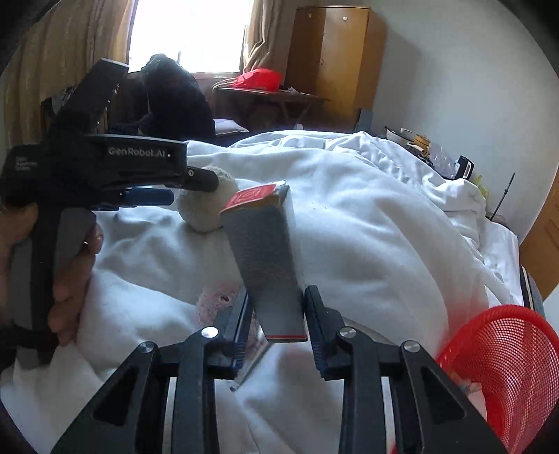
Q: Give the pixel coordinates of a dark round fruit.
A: not in this picture
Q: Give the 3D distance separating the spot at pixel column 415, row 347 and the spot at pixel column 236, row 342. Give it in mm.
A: 69
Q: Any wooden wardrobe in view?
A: yes
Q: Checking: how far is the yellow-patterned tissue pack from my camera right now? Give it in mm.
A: no yellow-patterned tissue pack in this image
